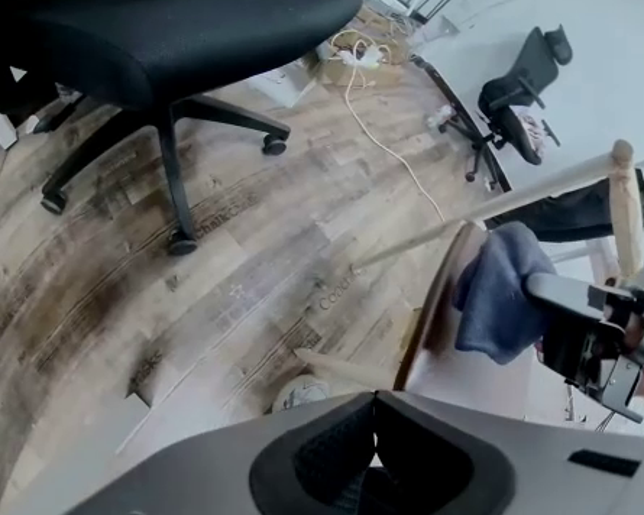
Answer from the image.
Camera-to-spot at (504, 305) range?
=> about 15.6 centimeters
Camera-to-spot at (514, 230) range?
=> about 17.6 centimeters
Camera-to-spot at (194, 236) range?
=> about 47.8 centimeters
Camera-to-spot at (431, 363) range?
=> about 19.6 centimeters
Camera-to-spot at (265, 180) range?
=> about 65.5 centimeters
